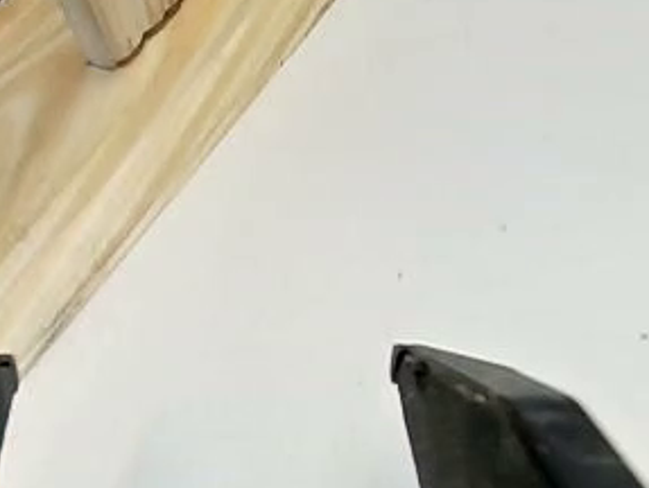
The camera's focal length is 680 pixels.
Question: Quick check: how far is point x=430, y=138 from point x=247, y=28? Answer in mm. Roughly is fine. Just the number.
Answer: 69

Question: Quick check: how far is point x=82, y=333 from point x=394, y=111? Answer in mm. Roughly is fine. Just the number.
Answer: 104

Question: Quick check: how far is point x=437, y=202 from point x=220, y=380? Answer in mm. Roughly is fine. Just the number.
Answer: 66

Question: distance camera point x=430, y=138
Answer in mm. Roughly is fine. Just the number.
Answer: 181

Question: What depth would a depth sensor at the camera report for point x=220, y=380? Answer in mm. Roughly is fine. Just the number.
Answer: 155

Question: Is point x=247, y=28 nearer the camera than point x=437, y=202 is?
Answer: No.

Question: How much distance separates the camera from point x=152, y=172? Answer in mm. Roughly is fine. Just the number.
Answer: 193

